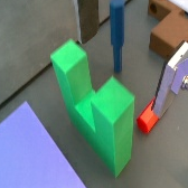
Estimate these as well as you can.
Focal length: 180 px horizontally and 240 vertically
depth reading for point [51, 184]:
17.8 cm
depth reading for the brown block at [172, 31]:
30.8 cm
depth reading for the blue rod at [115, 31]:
26.3 cm
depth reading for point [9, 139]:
21.1 cm
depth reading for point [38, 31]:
33.1 cm
